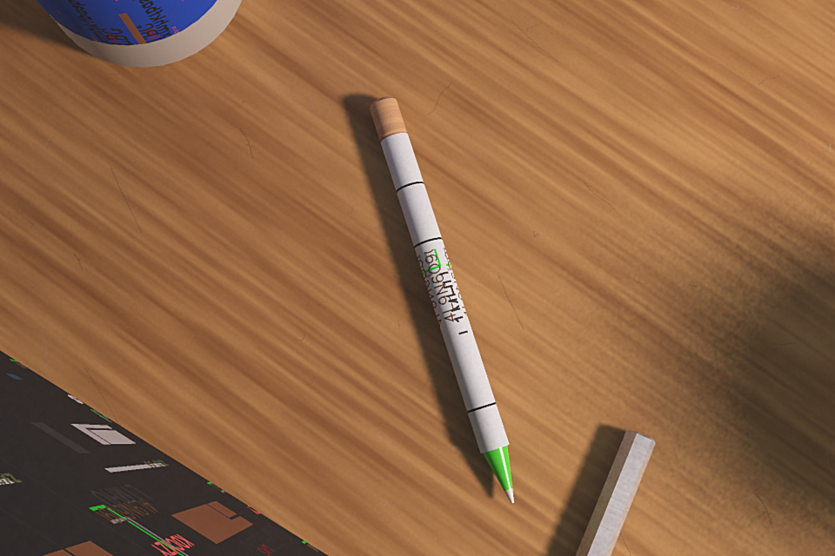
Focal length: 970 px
### What is the true 3D distance from the pen at pixel [443, 289] to the point at [464, 367], in mm? Just the number.
20

### What is the true 3D distance from the point at [375, 109] to the point at [748, 364], in mm? Just the number.
117

### What is the true 3D distance from the point at [522, 23] to the point at [15, 30], in mm? Just the number.
138

### What is the true 3D distance from the point at [42, 398] to the point at [704, 546], in mm? Just the number.
163

### What depth does the camera see the pen at pixel [443, 289] at, in mm? Just the number.
244

### What is the distance between the camera and the point at [704, 546], in mm? Just the number.
241

### So how far away from us is the point at [748, 364] in this picture, in mm? Just the number.
248

### From the camera, how far is the point at [42, 398], in mm? Just the number.
218

